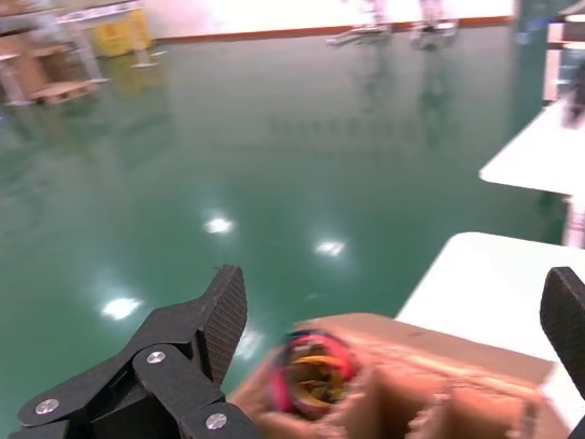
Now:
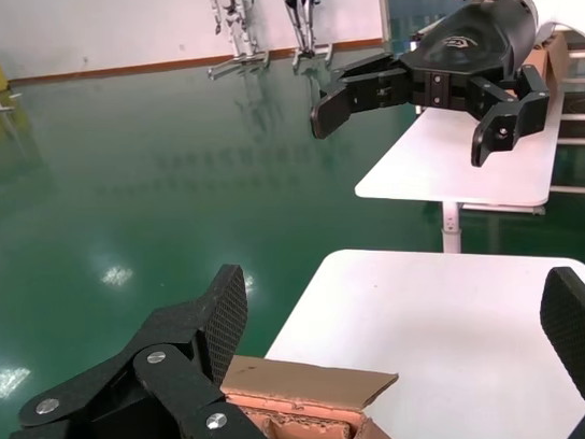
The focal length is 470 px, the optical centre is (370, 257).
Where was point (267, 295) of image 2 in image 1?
[371, 265]
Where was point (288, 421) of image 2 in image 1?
[465, 387]
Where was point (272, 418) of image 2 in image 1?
[450, 382]
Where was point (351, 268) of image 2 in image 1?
[479, 251]
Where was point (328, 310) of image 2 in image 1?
[455, 289]
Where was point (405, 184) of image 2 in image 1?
[536, 173]
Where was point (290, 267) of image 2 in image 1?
[395, 241]
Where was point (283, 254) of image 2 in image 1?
[389, 228]
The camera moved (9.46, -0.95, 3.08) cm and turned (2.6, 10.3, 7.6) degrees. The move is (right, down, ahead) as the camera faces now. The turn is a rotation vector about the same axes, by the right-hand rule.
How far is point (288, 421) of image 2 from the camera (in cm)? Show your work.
Same point in image 1: (465, 387)
Lens distortion: small
Without the rotation = (465, 387) rotated by (-2.6, -10.3, -7.6) degrees = (398, 399)
Shift in x = 398 - 288 = 110 px
Pixels from centre = 398 - 370 = 28 px
Depth = (focal length · move right - pixels from centre · move ahead) / shift = (470 · 9.46 - 28 · 3.08) / 110 = (4446.2 - 86.24) / 110 = 4359.96 / 110 = 39.6 cm
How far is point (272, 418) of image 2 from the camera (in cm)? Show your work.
Same point in image 1: (450, 382)
Lens distortion: small
Without the rotation = (450, 382) rotated by (-2.6, -10.3, -7.6) degrees = (383, 397)
Shift in x = 383 - 272 = 111 px
Pixels from centre = 383 - 370 = 13 px
Depth = (focal length · move right - pixels from centre · move ahead) / shift = (470 · 9.46 - 13 · 3.08) / 111 = (4446.2 - 40.04) / 111 = 4406.16 / 111 = 39.7 cm
